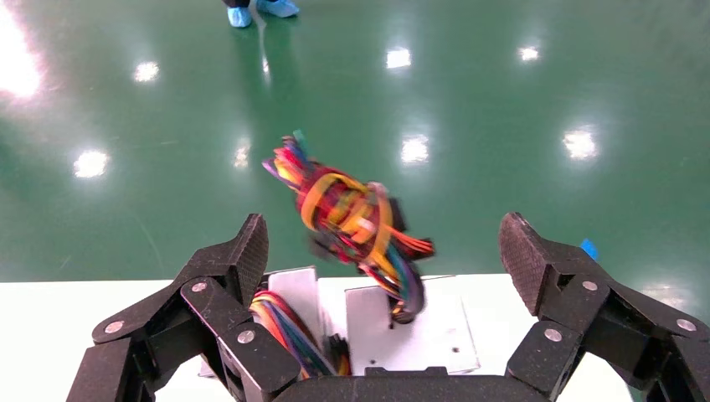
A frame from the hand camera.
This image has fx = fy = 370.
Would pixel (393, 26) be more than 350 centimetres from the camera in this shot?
no
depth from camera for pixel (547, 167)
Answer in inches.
58.5 inches
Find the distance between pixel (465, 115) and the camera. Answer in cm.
165.6 centimetres
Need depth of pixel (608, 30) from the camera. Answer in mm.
2076 millimetres
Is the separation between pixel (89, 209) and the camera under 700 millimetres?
no
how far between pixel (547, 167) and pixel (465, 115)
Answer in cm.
41.8 centimetres
